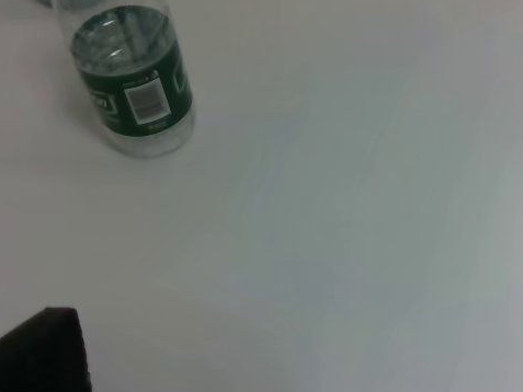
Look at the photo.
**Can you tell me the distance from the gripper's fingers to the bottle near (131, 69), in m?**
0.271 m

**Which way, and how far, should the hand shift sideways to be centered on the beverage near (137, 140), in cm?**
left 12.3 cm

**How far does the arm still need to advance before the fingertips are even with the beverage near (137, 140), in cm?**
27.4 cm

